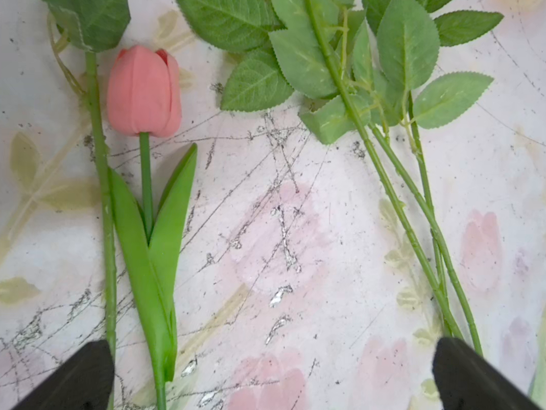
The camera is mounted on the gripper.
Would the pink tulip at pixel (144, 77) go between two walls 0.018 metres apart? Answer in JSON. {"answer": false}
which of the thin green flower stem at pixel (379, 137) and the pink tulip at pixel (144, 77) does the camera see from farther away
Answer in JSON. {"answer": "thin green flower stem"}
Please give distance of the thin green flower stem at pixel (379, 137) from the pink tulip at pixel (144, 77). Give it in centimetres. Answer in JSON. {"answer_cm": 15.7}
